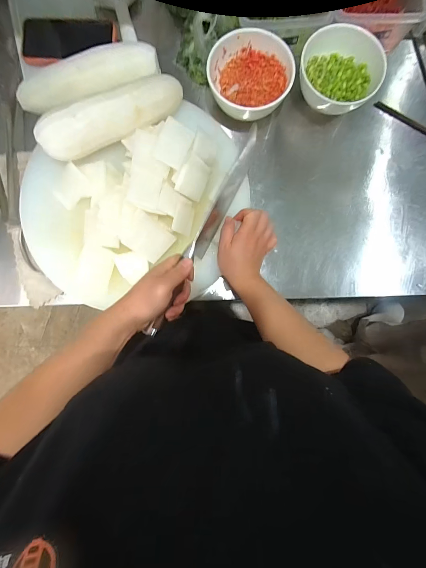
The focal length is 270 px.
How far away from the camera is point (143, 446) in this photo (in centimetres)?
33.6

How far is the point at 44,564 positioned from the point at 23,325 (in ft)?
4.666

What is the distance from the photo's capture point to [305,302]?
1288 mm

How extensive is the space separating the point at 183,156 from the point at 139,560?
504 mm

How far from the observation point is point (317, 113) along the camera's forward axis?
506mm

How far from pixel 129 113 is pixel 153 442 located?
18.23 inches

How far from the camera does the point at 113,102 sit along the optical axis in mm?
412

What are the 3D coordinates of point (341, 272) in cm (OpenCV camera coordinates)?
(22.4, -1.9, 47.7)

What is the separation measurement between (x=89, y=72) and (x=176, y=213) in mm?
269

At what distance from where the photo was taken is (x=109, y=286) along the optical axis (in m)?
0.441

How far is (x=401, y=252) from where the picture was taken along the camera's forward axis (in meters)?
0.509

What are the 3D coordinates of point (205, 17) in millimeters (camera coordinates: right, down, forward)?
(-12, -409, 422)

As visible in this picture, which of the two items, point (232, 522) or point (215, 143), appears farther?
point (215, 143)

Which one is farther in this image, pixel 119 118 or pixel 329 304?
pixel 329 304

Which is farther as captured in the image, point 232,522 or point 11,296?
point 11,296

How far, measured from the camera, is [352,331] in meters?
1.260

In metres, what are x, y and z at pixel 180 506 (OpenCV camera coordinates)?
(-0.037, 0.260, 0.321)

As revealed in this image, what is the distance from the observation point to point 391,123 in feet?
1.711

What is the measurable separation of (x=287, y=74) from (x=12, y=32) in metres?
0.508

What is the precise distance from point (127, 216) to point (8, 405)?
10.90 inches

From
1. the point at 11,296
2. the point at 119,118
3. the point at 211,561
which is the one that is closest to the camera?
the point at 211,561

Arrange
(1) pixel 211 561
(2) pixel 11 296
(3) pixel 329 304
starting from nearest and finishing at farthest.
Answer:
1. (1) pixel 211 561
2. (2) pixel 11 296
3. (3) pixel 329 304

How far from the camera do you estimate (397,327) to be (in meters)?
0.986
